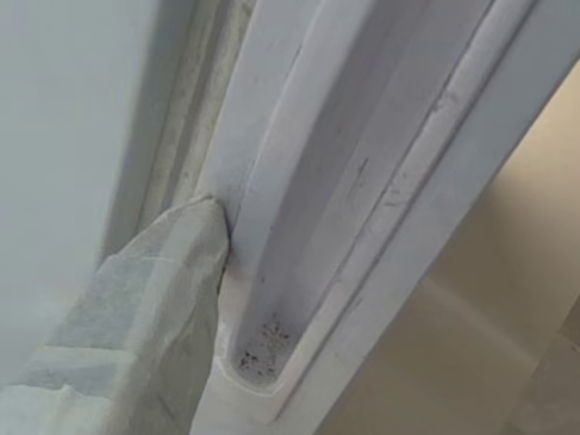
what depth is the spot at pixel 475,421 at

40.3 centimeters

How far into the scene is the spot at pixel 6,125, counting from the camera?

15.8 centimeters

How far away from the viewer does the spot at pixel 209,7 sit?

13.4 centimeters

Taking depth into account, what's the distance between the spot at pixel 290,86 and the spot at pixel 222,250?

3.2 centimeters

